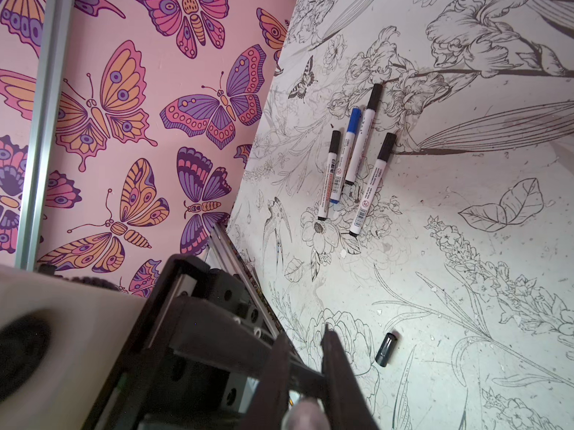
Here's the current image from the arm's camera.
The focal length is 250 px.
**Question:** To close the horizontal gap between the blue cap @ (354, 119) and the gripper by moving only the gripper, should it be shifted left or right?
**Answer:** right

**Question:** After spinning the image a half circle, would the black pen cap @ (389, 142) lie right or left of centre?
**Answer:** left

